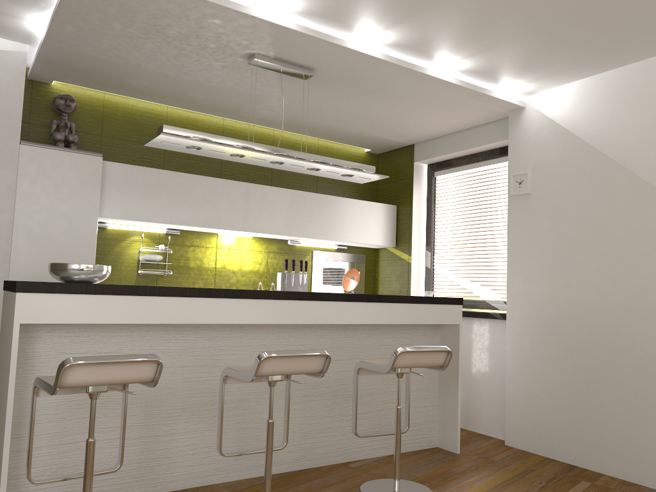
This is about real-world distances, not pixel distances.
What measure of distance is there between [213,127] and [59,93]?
4.21ft

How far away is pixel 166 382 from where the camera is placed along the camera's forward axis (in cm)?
318

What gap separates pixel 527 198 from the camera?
14.6 ft

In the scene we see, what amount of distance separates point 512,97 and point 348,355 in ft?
8.05

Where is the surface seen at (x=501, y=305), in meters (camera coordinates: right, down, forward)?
(1.50, 0.51, 4.90)

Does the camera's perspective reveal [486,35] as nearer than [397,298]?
Yes

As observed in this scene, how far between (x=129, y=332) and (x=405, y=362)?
1515 mm

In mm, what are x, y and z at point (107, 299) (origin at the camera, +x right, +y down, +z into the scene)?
(-1098, 266, 2827)

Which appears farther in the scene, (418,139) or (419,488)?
(418,139)

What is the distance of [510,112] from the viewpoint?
183 inches

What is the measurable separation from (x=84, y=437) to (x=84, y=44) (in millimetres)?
2419

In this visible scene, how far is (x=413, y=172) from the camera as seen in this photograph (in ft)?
18.8

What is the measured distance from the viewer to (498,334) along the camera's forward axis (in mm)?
4719

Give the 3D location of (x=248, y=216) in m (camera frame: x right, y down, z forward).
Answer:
(-0.69, -0.26, 4.93)

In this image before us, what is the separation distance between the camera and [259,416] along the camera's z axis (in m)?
3.49

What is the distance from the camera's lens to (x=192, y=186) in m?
4.66

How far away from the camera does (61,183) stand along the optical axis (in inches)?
157

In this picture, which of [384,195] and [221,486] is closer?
[221,486]

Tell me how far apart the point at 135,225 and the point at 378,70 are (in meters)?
2.33

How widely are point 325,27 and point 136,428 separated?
258cm

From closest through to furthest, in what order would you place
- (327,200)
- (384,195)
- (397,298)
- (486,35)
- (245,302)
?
(245,302) < (486,35) < (397,298) < (327,200) < (384,195)

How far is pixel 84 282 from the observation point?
3.00 metres

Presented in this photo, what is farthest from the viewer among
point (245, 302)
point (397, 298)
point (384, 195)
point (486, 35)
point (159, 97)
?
point (384, 195)
